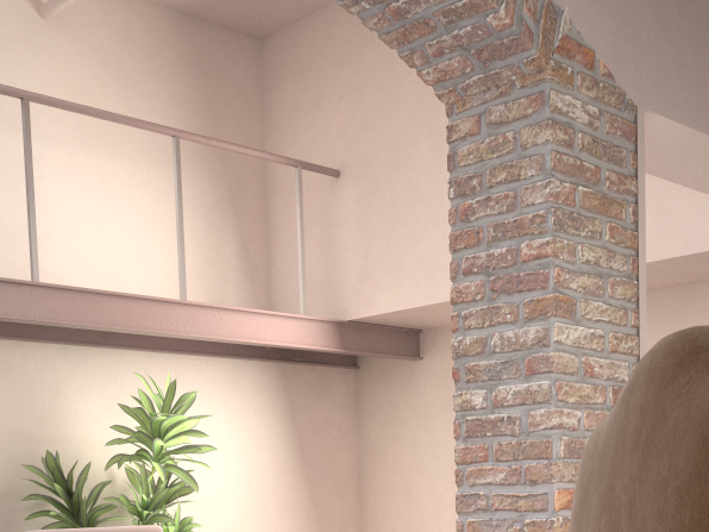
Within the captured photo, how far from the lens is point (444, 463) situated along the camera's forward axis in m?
7.48

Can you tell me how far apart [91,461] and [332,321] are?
1.80 meters

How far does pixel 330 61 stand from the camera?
306 inches

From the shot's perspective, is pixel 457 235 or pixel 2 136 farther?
pixel 2 136

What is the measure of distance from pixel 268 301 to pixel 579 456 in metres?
5.16

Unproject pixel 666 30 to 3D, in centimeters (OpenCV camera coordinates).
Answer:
(97, -71, 357)

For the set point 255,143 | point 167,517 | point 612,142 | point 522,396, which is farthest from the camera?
point 255,143

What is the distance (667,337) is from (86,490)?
6.32m

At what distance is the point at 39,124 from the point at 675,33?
15.0ft

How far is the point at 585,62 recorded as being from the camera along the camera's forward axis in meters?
3.28

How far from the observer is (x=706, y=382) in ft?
2.41

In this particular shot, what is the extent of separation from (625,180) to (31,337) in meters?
4.39

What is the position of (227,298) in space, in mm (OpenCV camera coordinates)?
(-866, 234, 7816)

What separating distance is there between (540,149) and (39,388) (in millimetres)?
4413

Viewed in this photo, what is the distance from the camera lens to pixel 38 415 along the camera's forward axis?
6.67 metres

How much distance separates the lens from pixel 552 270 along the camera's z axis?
306 cm

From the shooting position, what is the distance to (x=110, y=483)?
22.5ft

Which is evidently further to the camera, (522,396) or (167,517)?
(167,517)

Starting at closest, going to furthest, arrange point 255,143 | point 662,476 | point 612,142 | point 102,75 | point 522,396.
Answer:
point 662,476
point 522,396
point 612,142
point 102,75
point 255,143

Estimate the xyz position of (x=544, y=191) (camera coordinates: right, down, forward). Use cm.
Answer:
(52, -20, 311)

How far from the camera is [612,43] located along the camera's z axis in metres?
3.37

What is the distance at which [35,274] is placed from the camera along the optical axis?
6091mm

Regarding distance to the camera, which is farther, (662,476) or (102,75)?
(102,75)
